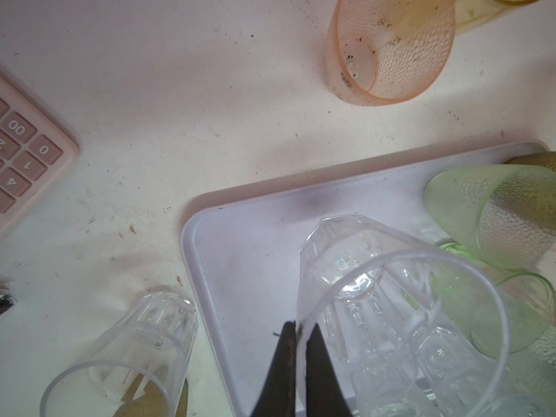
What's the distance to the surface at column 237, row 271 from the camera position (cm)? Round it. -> 24
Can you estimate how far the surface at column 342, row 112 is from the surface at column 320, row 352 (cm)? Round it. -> 19
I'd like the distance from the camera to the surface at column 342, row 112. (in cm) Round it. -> 21
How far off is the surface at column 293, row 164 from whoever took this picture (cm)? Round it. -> 22
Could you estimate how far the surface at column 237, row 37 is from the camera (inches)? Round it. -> 8
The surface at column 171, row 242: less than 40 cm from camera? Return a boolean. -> True
